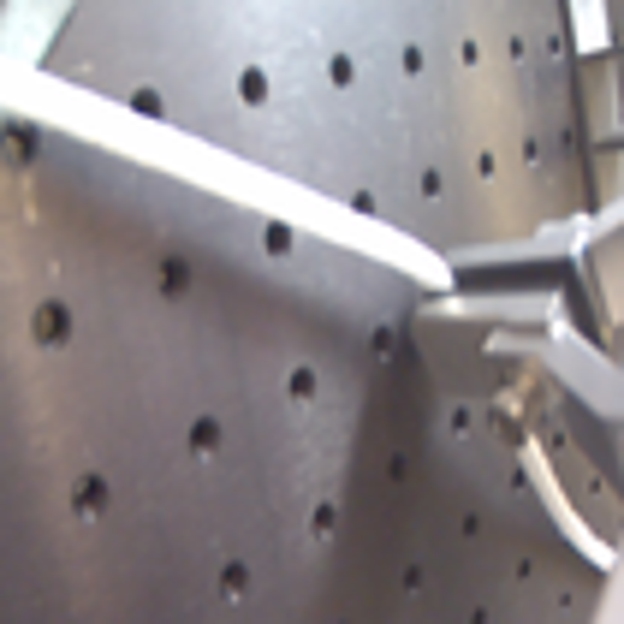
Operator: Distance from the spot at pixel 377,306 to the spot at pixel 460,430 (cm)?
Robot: About 4 centimetres, straight-line.
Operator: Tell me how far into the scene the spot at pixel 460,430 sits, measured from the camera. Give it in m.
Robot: It's about 0.17 metres away.
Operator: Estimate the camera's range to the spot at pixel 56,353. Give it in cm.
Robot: It's 10 centimetres away.
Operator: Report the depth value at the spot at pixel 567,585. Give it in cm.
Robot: It's 21 centimetres away.
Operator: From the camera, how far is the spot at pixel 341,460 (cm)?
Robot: Around 14 centimetres.
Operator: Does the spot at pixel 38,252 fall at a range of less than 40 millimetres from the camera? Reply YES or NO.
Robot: NO.
